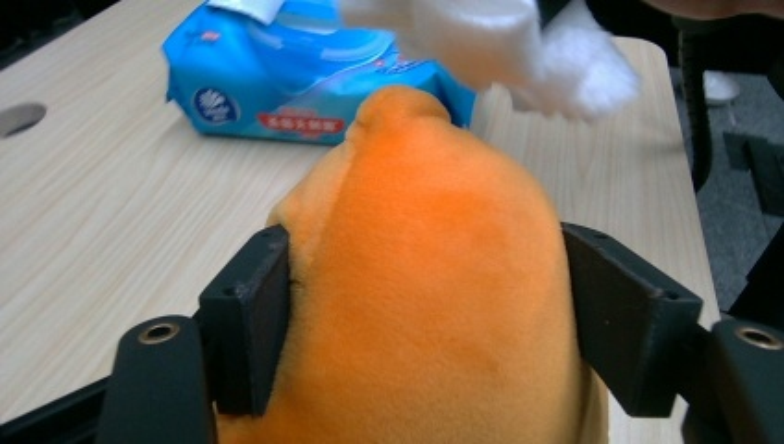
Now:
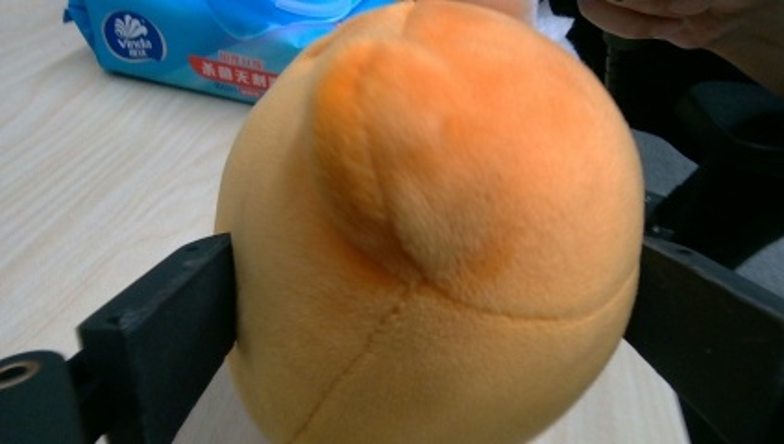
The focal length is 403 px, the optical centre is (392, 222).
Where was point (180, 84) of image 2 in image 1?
[254, 135]
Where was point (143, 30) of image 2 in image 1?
[221, 99]
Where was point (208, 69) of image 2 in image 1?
[273, 122]
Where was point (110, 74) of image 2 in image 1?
[203, 135]
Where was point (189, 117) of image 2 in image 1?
[263, 163]
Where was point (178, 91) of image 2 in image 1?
[254, 141]
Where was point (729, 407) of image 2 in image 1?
on the gripper
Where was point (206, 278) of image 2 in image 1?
on the gripper
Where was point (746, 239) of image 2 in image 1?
out of view
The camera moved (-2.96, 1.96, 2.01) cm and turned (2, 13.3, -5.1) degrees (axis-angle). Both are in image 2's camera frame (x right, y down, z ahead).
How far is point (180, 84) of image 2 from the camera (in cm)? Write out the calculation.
Match in image 1: (254, 135)
Lens distortion: small
Corrected for the turn = (254, 135) rotated by (-2, -13.3, 5.1) degrees = (149, 123)
Disparity in y = 123 - 84 = 39 px
Pixels from centre = 123 - 222 = -99 px
Depth = (focal length × move down - pixels from centre × move ahead) / disparity = (403 × 1.96 - (-99) × 2.01) / 39 = (789.88 - (-198.99)) / 39 = 988.87 / 39 = 25.4 cm
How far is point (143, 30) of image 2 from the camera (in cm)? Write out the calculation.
Match in image 1: (221, 99)
Lens distortion: small
Corrected for the turn = (221, 99) rotated by (-2, -13.3, 5.1) degrees = (113, 78)
Disparity in y = 78 - 30 = 48 px
Pixels from centre = 78 - 222 = -144 px
Depth = (focal length × move down - pixels from centre × move ahead) / disparity = (403 × 1.96 - (-144) × 2.01) / 48 = (789.88 - (-289.44)) / 48 = 1079.32 / 48 = 22.5 cm
